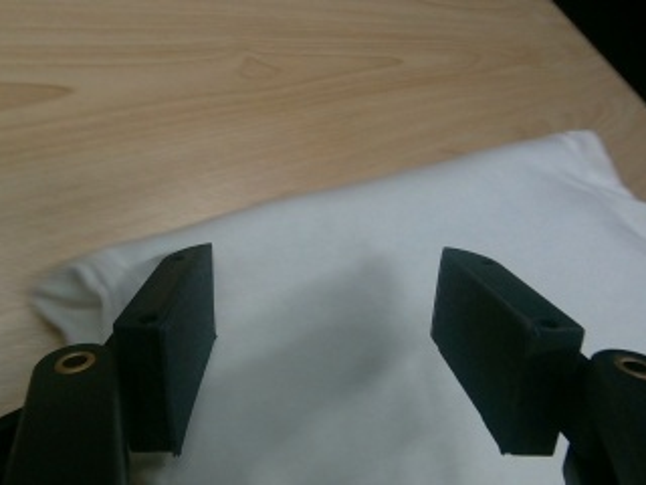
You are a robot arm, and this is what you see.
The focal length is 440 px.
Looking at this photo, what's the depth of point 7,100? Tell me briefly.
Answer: The distance between the lens and point 7,100 is 108mm.
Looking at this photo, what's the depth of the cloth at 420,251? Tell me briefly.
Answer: The distance between the lens and the cloth at 420,251 is 158mm.
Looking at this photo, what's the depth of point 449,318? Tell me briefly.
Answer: The distance between the lens and point 449,318 is 97mm.
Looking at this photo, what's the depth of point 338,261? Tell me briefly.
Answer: The distance between the lens and point 338,261 is 138mm.
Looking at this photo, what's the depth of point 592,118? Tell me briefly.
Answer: The distance between the lens and point 592,118 is 371mm.
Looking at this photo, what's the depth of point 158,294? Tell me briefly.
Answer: The distance between the lens and point 158,294 is 71mm.
